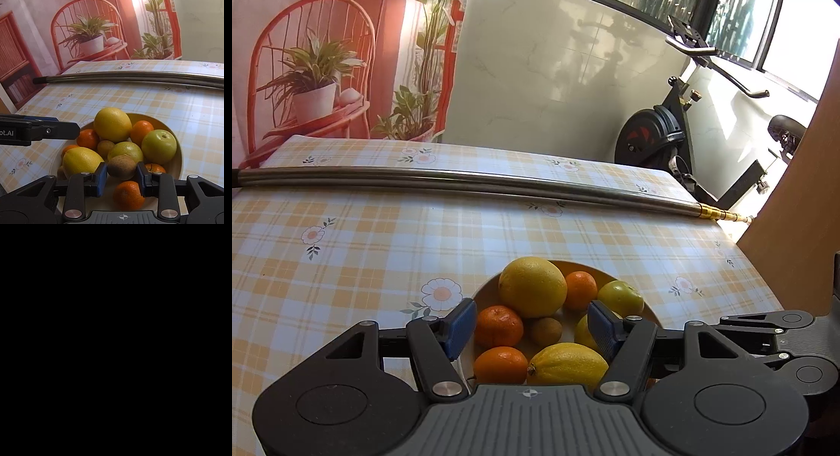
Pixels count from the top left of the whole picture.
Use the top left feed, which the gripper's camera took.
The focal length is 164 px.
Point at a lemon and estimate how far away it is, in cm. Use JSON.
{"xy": [82, 160], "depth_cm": 19.6}
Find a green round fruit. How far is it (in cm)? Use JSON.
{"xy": [159, 146], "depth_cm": 19.6}
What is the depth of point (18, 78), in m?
0.662
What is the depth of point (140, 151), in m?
0.206
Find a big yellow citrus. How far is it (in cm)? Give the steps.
Pixel: (113, 125)
Endpoints: (93, 121), (132, 128)
Span in the image = √((132 - 93)² + (128 - 121)²) = 40 px
Actual span ≈ 6.2 cm
Depth = focal length × actual span / span in the image = 164 × 6.2 / 40 = 25.4 cm
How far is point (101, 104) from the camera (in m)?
0.380
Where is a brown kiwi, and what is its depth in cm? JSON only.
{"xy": [121, 166], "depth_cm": 13.3}
